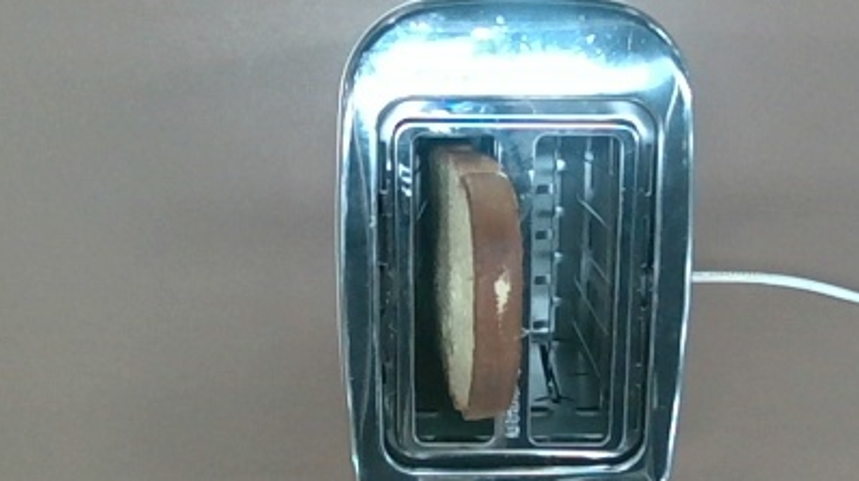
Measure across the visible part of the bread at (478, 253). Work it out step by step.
Physical size ≈ 10.9 cm
Edge pixels: (474, 151), (485, 418)
Size in pixels = √((485 − 474)² + (418 − 151)²) = 267 px
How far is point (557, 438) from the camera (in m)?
0.385
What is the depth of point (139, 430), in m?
0.565
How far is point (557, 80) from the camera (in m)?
0.342
